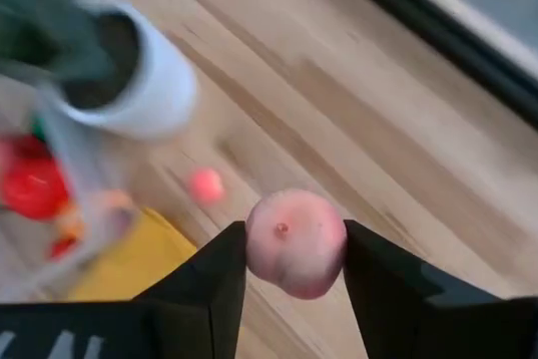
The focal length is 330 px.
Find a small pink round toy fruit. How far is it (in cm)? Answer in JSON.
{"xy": [297, 235], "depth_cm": 9.4}
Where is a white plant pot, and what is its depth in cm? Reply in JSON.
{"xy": [147, 112], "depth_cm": 25.4}
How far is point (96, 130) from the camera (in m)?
0.317
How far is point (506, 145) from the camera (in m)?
0.247
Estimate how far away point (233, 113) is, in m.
0.292
